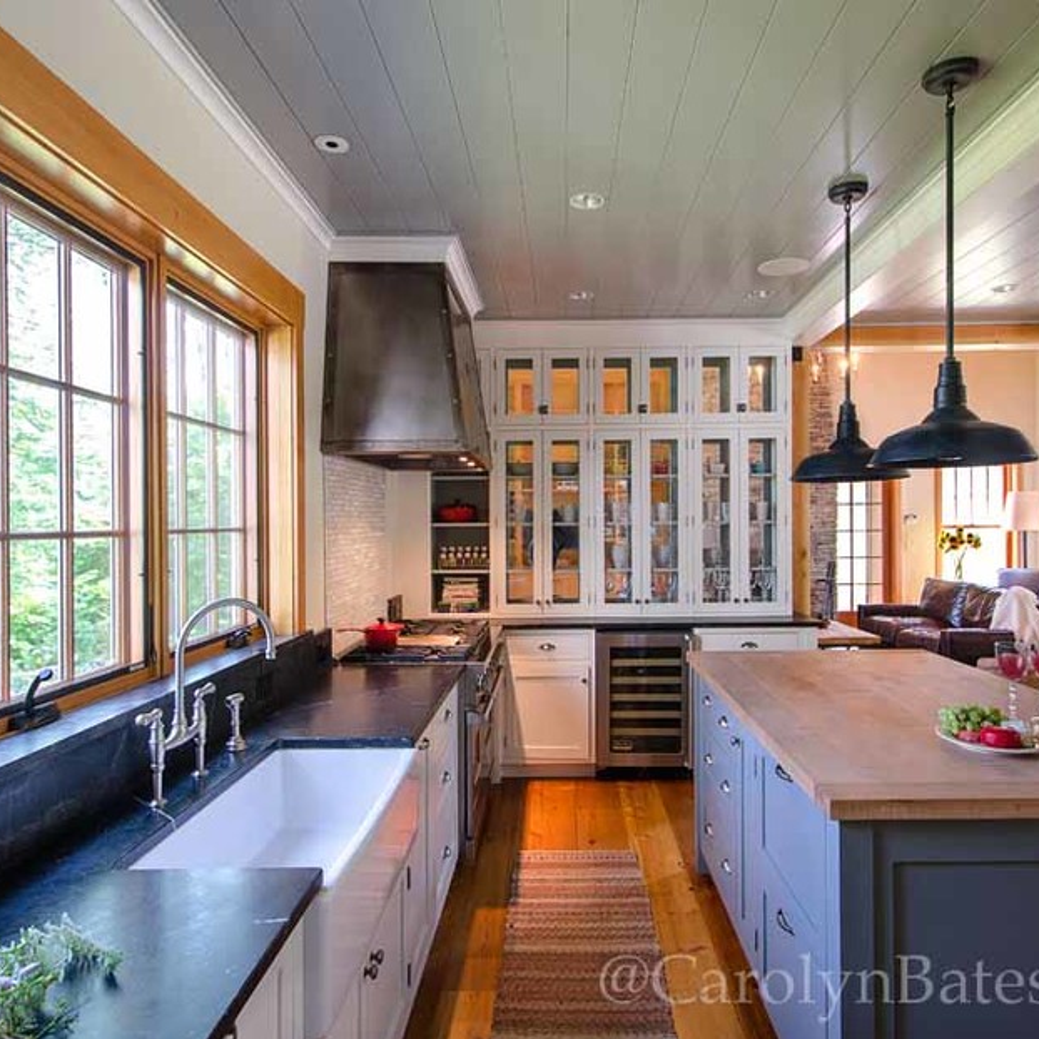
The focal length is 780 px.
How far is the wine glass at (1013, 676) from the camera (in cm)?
207.3
